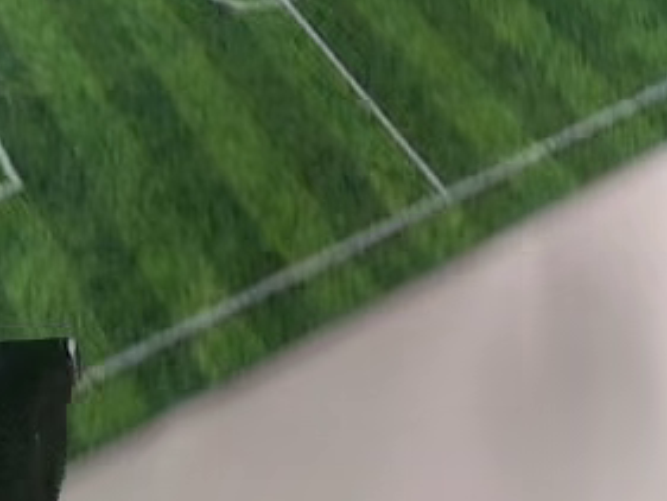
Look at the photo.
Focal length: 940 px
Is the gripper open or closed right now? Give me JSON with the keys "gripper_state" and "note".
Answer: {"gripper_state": "unknown", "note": "Only one dark part is visible at the lower left edge, so I can't tell whether the gripper is open or closed."}
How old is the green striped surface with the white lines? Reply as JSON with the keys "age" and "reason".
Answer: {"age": null, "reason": "The photo can't show how old it is."}
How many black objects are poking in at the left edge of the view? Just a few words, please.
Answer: Just one.
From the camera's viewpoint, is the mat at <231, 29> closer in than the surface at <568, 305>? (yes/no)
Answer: No
